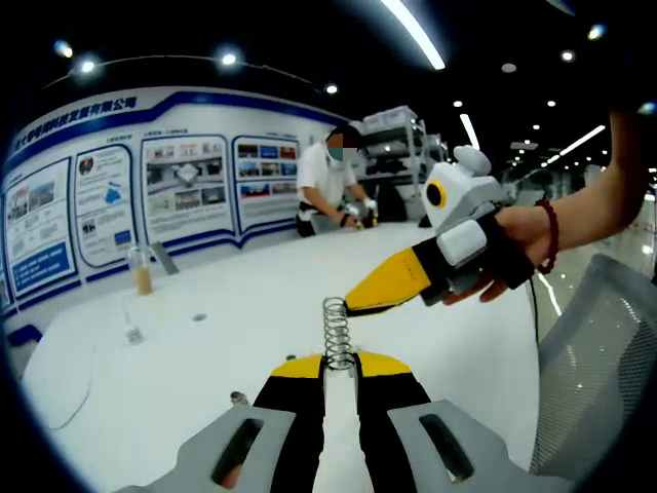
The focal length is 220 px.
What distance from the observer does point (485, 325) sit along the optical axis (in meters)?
0.286

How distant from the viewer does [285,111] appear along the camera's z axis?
2419mm

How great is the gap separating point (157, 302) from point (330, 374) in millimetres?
591

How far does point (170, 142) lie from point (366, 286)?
2338mm

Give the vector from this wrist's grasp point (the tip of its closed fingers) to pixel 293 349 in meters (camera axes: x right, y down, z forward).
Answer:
(-0.066, 0.091, 0.190)

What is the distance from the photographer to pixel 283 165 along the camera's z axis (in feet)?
8.333

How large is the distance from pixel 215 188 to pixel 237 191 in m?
0.270

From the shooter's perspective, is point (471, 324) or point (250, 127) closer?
point (471, 324)

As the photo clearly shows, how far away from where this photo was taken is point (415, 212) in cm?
233.9

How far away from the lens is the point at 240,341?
330 millimetres

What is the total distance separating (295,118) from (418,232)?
2.410 meters

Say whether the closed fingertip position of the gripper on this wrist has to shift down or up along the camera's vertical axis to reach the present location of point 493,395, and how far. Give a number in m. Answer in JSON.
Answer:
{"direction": "down", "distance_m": 0.102}

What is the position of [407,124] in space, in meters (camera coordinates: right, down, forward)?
(0.774, -1.345, 1.934)

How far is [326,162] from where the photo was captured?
1508 millimetres

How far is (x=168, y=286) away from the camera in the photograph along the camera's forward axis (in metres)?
0.649

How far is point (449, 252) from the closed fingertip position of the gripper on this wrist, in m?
0.088

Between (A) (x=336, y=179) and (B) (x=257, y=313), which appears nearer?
(B) (x=257, y=313)

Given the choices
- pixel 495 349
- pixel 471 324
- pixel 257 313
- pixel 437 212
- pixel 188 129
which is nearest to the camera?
pixel 437 212

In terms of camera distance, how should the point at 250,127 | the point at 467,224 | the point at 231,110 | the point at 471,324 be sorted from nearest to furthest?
the point at 467,224
the point at 471,324
the point at 231,110
the point at 250,127

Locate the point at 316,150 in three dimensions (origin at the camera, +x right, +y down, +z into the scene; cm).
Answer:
(-12.5, -73.7, 146.4)

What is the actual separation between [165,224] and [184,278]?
133.0cm

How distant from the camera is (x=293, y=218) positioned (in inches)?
109.09

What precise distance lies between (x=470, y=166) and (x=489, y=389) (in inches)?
9.55

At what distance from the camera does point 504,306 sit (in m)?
0.318

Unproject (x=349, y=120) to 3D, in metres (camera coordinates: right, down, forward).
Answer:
(0.281, -2.357, 3.408)

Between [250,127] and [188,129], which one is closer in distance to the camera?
[188,129]

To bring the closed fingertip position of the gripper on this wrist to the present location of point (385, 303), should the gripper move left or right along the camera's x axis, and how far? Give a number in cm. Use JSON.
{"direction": "right", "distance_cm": 2.7}
